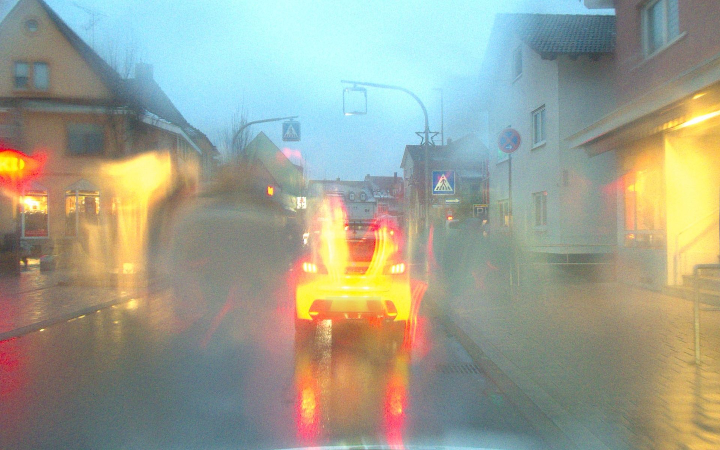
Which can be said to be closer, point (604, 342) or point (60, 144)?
point (604, 342)

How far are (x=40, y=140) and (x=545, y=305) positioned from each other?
29.0 m

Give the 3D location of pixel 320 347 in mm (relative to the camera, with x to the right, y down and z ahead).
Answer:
(-598, 1589, 8013)

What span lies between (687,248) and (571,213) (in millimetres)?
7430

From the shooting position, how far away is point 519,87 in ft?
75.1

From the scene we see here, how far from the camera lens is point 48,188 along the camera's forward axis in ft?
102

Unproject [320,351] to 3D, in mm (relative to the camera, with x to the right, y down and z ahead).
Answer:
(-608, 1656, 8089)

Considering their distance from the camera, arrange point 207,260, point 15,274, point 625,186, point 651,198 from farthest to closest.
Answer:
1. point 207,260
2. point 15,274
3. point 625,186
4. point 651,198

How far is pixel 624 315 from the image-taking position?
9389 mm

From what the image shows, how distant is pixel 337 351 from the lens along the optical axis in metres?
8.01

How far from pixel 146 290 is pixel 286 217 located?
49005 mm

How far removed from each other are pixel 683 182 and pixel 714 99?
2.88m

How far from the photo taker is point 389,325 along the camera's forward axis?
8143 millimetres

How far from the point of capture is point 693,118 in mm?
9729

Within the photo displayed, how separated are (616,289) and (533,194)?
9051 mm

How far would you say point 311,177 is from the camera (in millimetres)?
50110

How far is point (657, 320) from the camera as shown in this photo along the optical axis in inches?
343

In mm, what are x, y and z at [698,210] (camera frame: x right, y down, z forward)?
(6301, -196, 11485)

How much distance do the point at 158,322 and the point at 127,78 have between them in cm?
921

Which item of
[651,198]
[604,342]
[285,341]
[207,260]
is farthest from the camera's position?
[207,260]

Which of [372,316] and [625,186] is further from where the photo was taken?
[625,186]

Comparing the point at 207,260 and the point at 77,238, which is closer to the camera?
the point at 207,260

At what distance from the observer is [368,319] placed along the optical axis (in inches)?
319
